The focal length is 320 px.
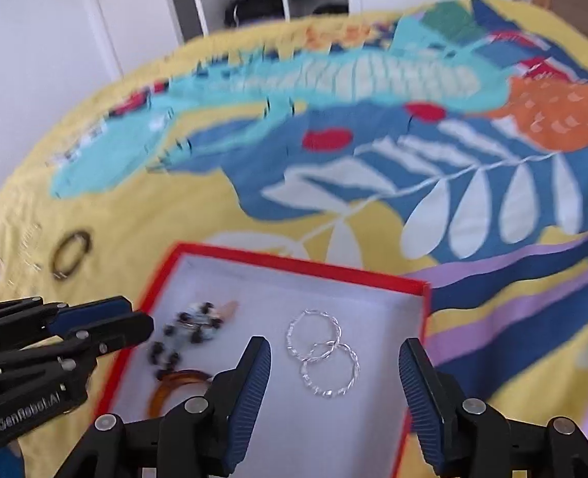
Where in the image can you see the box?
(353, 445)

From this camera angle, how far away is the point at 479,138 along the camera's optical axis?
31.9cm

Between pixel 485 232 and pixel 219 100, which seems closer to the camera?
pixel 485 232

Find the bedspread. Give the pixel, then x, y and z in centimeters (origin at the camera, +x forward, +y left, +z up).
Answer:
(559, 402), at (12.9, -16.8, -10.3)

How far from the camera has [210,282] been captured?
26.4cm

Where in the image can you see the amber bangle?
[168, 389]

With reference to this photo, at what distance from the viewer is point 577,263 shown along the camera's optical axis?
0.182 metres

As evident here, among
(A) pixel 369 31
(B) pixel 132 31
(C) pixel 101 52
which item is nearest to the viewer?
(A) pixel 369 31

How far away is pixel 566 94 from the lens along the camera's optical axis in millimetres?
281

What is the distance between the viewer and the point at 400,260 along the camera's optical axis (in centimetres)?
23.7

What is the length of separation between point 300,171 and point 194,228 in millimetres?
125

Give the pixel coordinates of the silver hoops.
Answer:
[323,358]

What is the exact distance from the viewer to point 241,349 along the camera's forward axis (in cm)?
22.3

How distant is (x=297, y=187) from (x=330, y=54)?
0.443 meters

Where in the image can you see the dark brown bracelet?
(71, 253)

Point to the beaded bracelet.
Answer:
(189,330)

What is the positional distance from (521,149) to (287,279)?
0.981 feet

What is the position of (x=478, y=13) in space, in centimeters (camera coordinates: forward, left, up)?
(55.2, -43.5, 59.0)

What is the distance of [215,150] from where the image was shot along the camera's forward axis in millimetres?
406

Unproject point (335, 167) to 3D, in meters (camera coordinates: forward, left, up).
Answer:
(0.316, -0.041, 0.073)

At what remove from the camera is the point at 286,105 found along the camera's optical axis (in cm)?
45.1

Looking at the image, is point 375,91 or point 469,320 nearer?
point 469,320

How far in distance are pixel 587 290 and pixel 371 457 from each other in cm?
20.2
